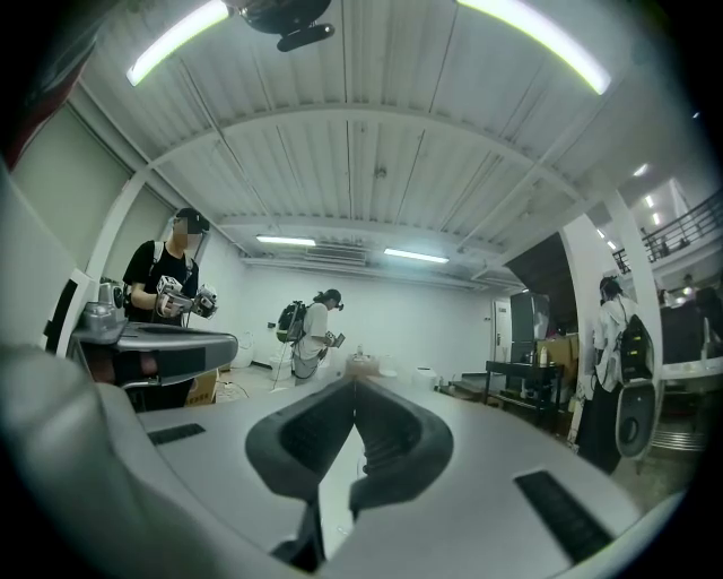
What's the camera's distance to the spot at pixel x=313, y=276, in metres?
Depth: 3.88 metres.

What's the range from the camera to the spot at pixel x=420, y=270, in metres?
It's about 3.81 metres away.

Is the spot at pixel x=453, y=327 out past 2.3 metres from the camera?
yes

What is the depth value of the spot at pixel x=376, y=255, in metres?
Approximately 3.59 metres.

